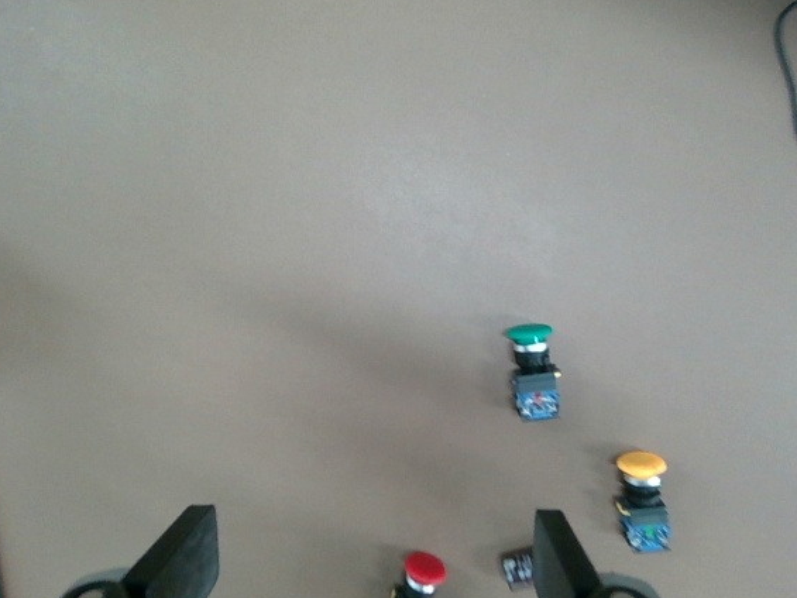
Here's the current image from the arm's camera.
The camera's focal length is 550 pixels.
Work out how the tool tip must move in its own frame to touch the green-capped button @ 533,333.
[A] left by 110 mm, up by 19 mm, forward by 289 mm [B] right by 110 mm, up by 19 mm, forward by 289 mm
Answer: [B] right by 110 mm, up by 19 mm, forward by 289 mm
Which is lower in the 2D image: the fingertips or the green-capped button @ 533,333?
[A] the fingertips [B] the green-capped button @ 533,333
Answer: [A] the fingertips
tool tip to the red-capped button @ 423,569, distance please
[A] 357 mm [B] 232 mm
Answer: [A] 357 mm
